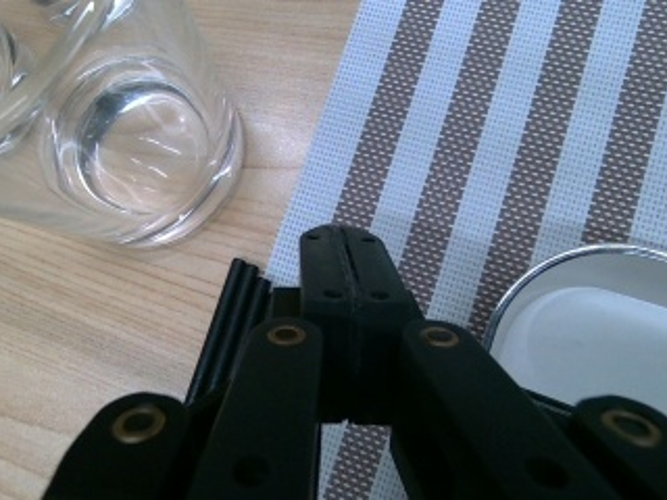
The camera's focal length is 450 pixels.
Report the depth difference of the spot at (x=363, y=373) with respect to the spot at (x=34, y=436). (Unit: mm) -54 mm.
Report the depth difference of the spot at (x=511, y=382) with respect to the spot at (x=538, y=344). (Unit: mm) -61 mm.
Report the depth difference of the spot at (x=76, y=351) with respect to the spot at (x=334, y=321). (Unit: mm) 58 mm.
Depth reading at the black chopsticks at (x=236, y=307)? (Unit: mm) 132 mm.
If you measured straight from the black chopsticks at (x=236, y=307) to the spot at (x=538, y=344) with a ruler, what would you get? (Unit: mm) 84 mm.
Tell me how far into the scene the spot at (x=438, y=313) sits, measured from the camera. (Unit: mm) 131 mm.
